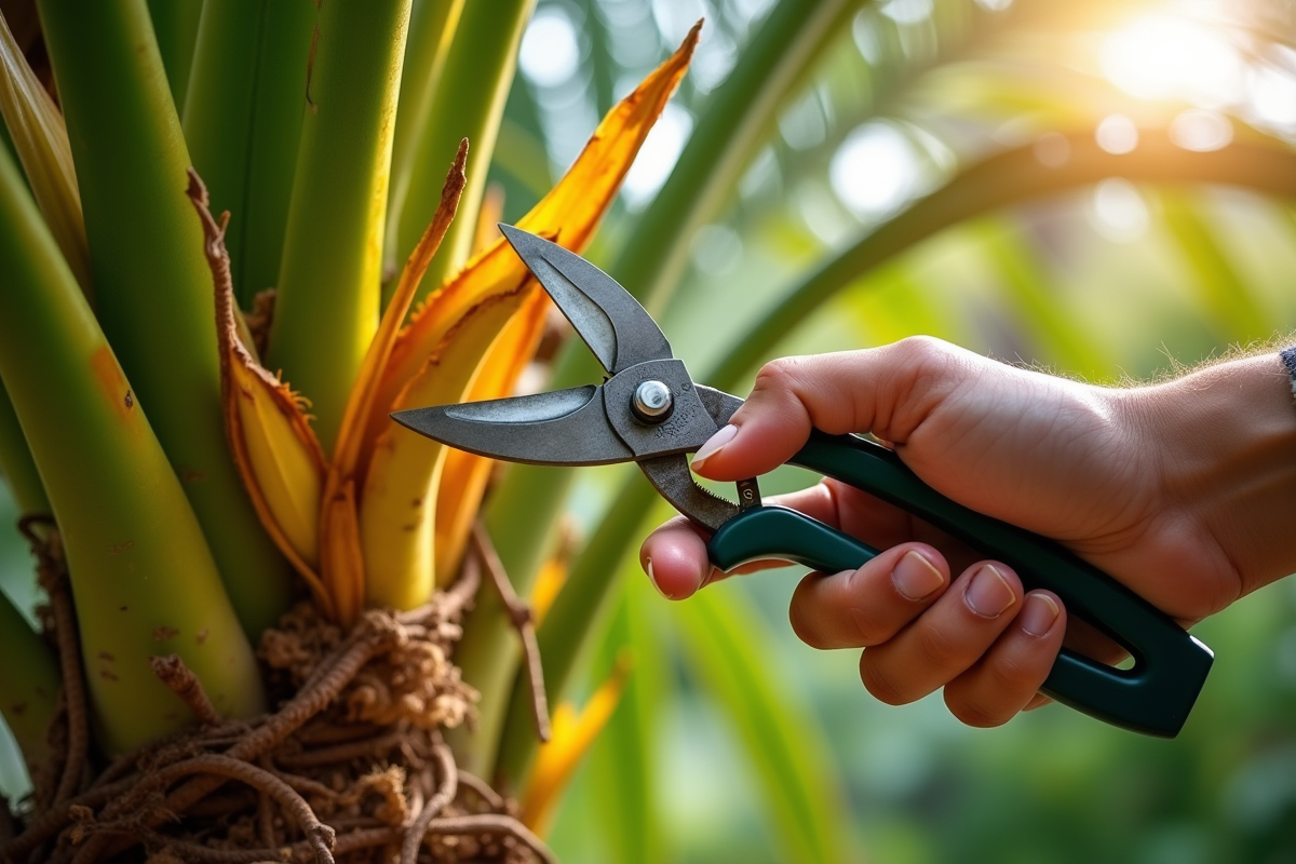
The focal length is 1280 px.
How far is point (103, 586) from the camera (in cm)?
27.3
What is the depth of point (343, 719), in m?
0.301
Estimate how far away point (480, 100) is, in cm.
31.7
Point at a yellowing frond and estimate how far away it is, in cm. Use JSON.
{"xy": [469, 339], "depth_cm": 27.7}
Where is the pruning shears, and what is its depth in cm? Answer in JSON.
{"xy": [760, 530], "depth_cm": 29.8}
